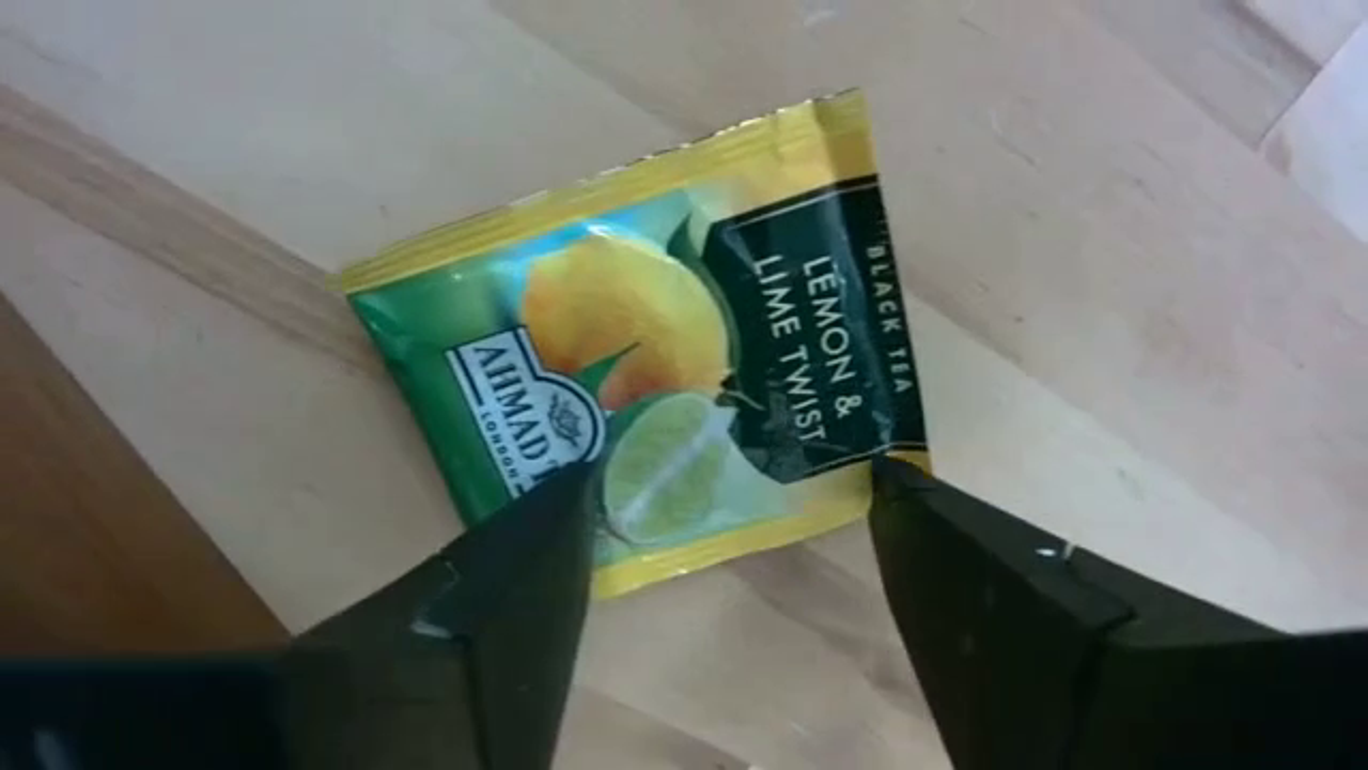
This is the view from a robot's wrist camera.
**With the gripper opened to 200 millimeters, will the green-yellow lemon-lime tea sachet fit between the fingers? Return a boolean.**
true

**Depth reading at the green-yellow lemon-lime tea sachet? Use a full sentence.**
The distance from the camera to the green-yellow lemon-lime tea sachet is 96 millimeters.

